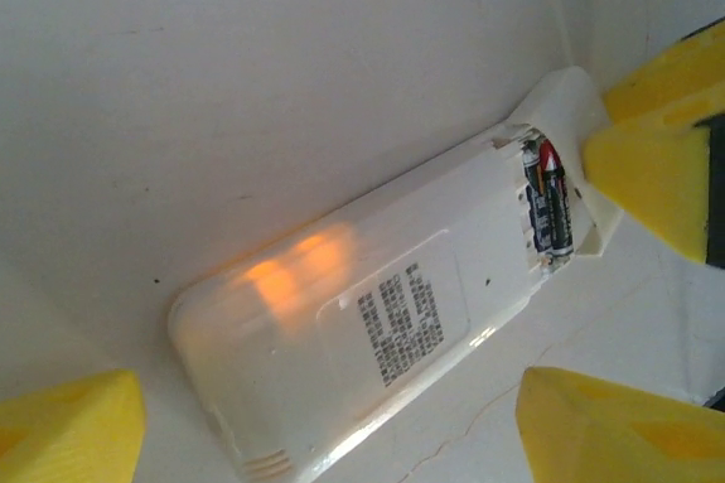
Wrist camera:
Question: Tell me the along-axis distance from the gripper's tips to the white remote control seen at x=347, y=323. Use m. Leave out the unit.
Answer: 0.019

